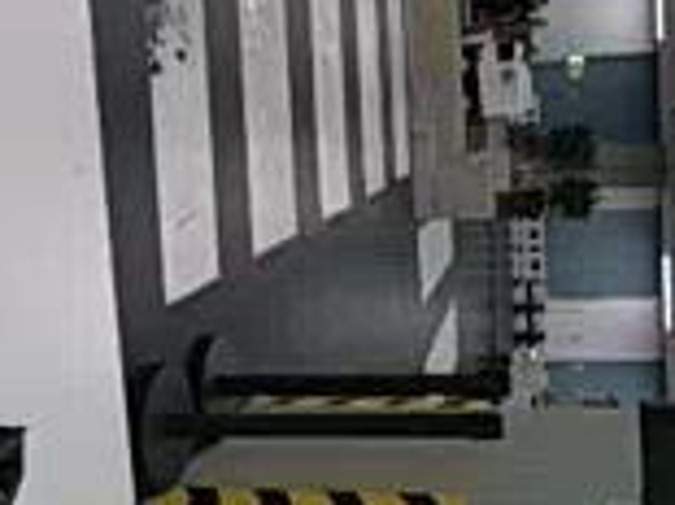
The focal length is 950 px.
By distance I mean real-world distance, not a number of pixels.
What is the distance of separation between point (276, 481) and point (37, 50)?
2.12 metres

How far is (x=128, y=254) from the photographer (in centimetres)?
236.7

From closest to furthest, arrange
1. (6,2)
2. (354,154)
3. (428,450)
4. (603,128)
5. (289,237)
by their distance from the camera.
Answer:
(6,2) → (428,450) → (289,237) → (354,154) → (603,128)

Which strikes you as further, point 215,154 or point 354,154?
point 354,154

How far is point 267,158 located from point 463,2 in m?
6.43

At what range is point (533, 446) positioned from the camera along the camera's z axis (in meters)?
2.75

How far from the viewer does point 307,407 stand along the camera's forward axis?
3576mm

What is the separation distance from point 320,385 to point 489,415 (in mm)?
662

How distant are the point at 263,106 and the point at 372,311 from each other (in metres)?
2.11

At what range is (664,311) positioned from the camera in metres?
14.36

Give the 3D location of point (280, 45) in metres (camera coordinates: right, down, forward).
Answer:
(-0.216, -0.796, 3.588)

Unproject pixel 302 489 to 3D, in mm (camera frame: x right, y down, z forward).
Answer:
(-86, 602, 2487)

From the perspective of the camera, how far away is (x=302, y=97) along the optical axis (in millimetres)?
3898

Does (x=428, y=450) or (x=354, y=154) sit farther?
(x=354, y=154)

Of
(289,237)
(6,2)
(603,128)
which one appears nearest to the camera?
(6,2)

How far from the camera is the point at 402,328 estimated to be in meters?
6.22

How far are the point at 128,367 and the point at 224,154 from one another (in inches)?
35.25

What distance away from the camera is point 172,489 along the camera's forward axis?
2538mm

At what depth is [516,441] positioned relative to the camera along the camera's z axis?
9.141ft

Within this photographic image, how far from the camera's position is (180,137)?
2.69 metres

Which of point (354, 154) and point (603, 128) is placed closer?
point (354, 154)

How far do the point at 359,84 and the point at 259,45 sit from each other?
5.498 ft

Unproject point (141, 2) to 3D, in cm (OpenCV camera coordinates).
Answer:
(-50.8, -65.2, 242.7)
